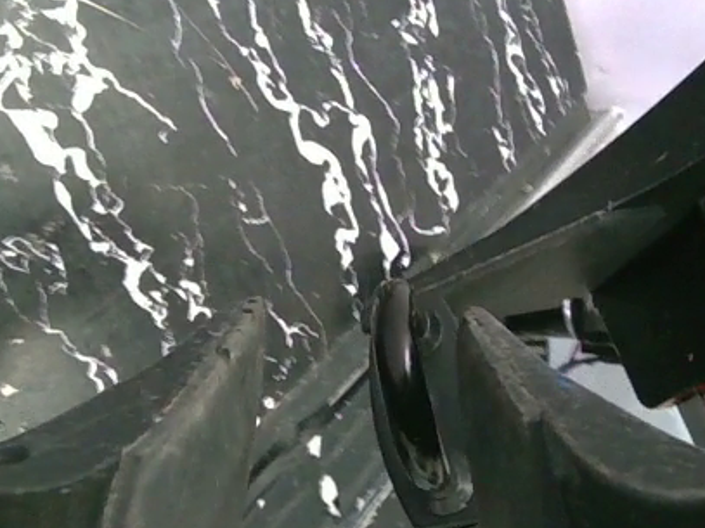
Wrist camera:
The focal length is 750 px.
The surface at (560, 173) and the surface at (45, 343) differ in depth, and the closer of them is the surface at (45, 343).
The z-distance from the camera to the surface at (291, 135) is 42.3 cm.
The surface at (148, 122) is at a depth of 35.2 cm.
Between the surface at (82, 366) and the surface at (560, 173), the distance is 48.2 cm.
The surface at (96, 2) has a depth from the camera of 33.2 cm.
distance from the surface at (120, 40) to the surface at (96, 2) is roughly 1.9 cm
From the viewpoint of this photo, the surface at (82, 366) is 32.8 cm away.
